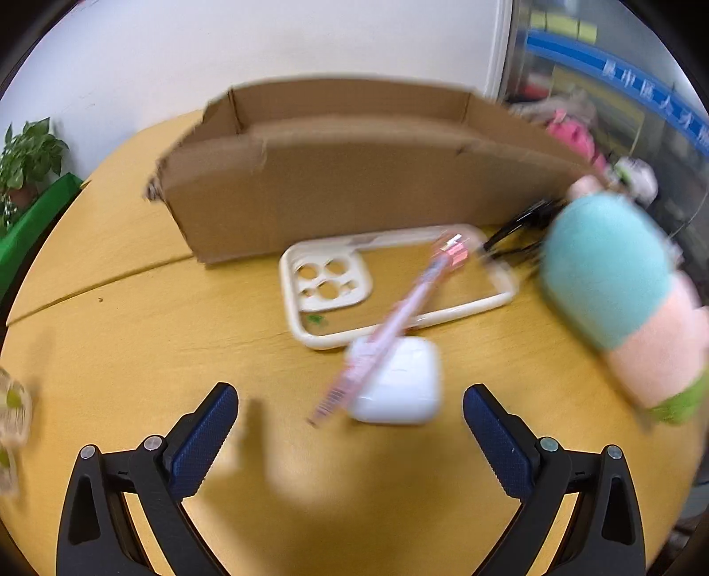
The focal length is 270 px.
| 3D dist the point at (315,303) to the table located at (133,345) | 12.3 cm |
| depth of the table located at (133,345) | 13.1 cm |
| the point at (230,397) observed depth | 9.8 cm |
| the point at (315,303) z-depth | 15.3 cm |
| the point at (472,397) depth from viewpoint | 9.6 cm |
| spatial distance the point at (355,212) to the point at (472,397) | 13.0 cm |
